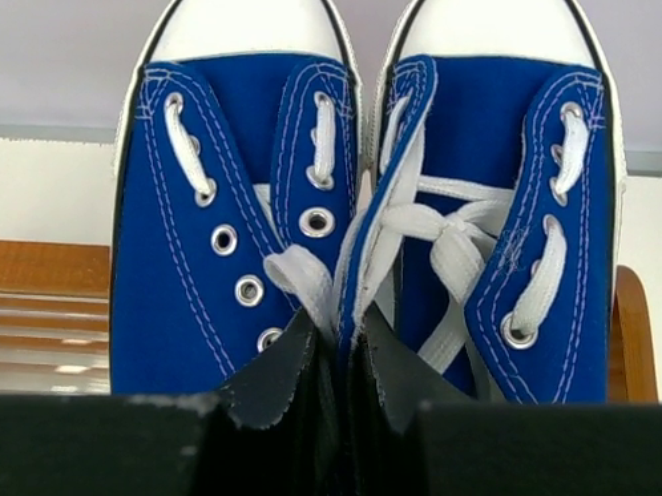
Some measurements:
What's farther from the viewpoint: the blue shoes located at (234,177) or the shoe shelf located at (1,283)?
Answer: the shoe shelf
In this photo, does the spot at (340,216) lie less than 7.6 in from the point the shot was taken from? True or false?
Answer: true
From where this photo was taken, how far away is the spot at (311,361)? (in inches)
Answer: 4.0 in
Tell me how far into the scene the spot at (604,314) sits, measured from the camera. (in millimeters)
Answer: 135 mm
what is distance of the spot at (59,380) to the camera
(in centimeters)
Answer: 36.2 cm
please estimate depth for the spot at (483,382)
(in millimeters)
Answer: 130 mm
